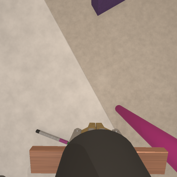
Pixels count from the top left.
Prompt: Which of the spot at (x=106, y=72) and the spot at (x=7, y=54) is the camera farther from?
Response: spot at (x=106, y=72)

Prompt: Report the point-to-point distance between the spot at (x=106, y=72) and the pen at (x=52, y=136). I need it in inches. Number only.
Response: 41.4

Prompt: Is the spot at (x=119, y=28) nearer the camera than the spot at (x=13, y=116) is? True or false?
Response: False.

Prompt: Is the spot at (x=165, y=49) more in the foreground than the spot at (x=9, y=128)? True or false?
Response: False.

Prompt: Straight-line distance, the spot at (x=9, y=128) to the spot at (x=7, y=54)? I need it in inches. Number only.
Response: 9.8

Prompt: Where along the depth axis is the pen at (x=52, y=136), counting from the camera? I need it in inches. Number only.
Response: 12.7

